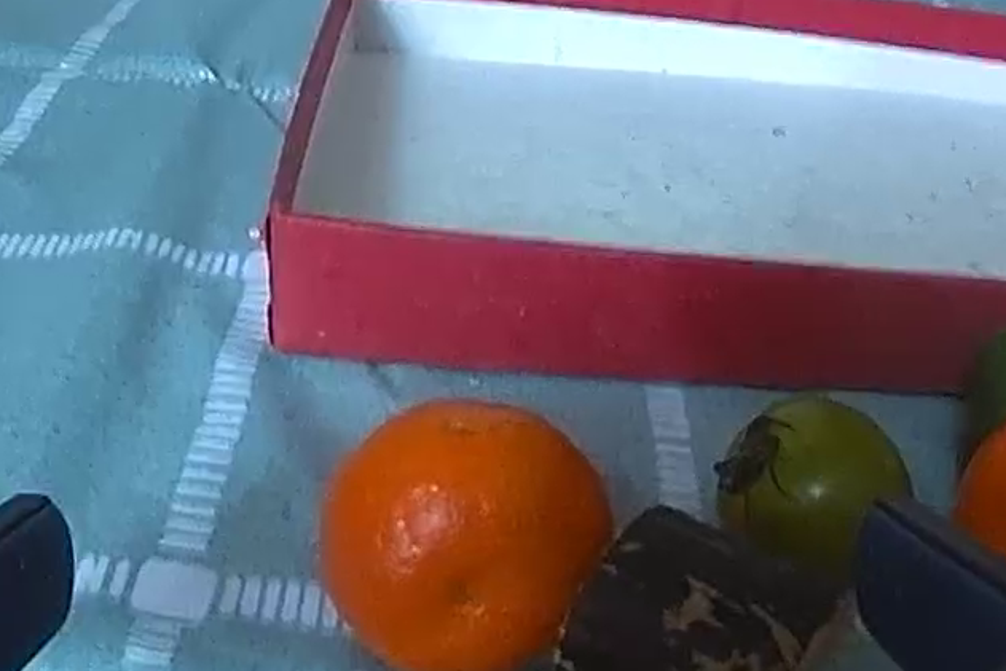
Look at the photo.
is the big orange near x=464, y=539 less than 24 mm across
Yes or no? No
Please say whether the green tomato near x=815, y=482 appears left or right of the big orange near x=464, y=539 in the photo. Right
